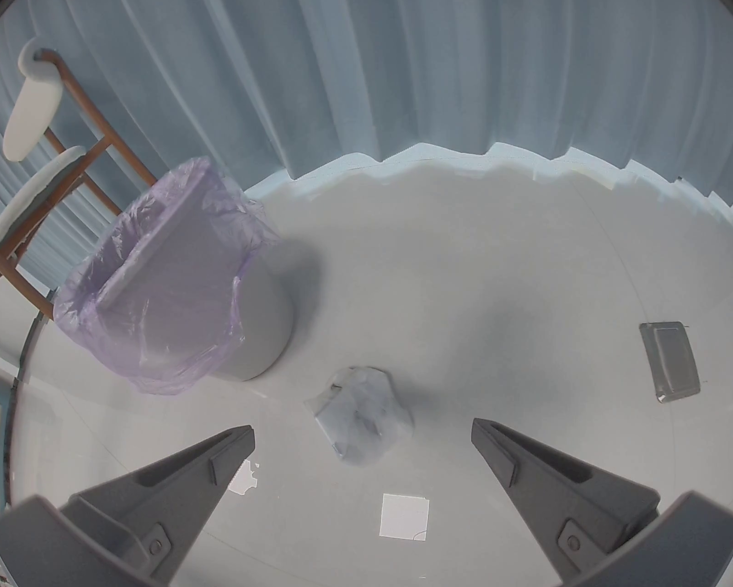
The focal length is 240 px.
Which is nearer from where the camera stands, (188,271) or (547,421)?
(188,271)

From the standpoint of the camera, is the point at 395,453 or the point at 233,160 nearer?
the point at 395,453

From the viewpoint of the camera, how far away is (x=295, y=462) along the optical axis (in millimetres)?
236

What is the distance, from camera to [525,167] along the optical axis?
41.8 cm

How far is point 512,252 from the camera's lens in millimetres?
324

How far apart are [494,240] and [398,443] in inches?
12.63

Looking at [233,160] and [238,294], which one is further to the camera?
[233,160]

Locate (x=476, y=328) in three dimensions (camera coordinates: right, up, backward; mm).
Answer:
(138, -43, -279)

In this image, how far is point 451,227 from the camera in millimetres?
381

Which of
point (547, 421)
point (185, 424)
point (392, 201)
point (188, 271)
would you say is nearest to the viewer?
point (188, 271)

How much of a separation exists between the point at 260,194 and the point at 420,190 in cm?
47.7

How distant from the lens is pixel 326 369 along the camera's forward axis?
29.7 centimetres

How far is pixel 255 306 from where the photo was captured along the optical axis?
0.247 metres

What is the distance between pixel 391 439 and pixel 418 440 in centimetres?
3.3

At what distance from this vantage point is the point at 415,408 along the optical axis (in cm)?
24.3

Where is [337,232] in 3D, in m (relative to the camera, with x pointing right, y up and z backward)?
(-0.055, 0.117, -0.450)

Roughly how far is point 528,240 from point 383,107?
394 mm

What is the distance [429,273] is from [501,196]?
0.732 feet

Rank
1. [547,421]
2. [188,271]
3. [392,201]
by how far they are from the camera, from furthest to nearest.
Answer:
[392,201] > [547,421] > [188,271]

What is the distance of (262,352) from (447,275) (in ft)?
0.905

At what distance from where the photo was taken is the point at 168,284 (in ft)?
0.472

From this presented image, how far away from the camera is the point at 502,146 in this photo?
46.4 centimetres

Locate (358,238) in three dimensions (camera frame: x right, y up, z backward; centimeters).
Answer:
(-1.4, 10.0, -42.5)
